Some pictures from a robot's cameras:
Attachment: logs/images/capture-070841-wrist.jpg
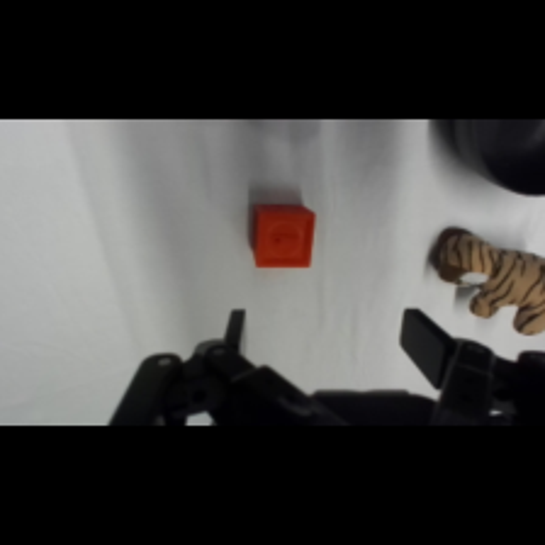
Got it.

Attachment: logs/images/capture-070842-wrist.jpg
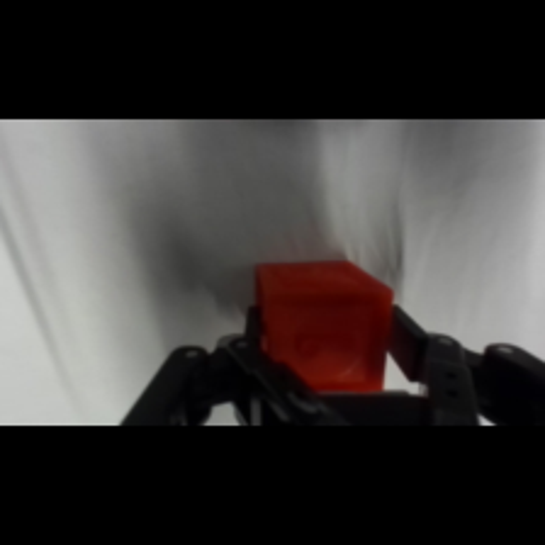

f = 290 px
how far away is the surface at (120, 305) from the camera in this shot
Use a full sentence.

From the viewpoint of this photo, the surface at (120, 305) is 16.3 cm away.

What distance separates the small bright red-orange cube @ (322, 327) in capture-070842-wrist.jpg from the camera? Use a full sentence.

The camera is separated from the small bright red-orange cube @ (322, 327) in capture-070842-wrist.jpg by 13.5 cm.

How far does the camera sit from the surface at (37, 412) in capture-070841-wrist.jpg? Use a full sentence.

The surface at (37, 412) in capture-070841-wrist.jpg has a depth from the camera of 39.0 cm.

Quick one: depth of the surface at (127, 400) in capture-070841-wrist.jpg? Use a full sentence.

Looking through the camera, the surface at (127, 400) in capture-070841-wrist.jpg is about 8.7 cm away.

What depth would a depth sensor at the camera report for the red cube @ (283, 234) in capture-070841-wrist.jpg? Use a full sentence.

The camera sees the red cube @ (283, 234) in capture-070841-wrist.jpg at a depth of 28.2 cm.

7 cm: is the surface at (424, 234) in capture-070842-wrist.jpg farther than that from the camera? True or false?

true

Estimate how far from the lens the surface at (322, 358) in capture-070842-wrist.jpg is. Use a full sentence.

The estimated depth of the surface at (322, 358) in capture-070842-wrist.jpg from the camera is 13.8 cm.

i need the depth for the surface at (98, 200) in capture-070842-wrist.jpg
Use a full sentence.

The distance between the lens and the surface at (98, 200) in capture-070842-wrist.jpg is 14.7 cm.

